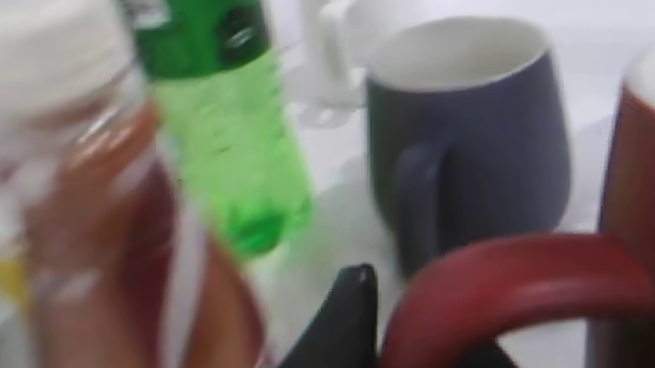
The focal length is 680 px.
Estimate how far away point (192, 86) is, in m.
0.282
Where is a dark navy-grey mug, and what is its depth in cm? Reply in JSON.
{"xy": [469, 139], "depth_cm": 25.5}
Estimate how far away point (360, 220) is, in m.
0.333
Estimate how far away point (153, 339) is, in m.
0.151
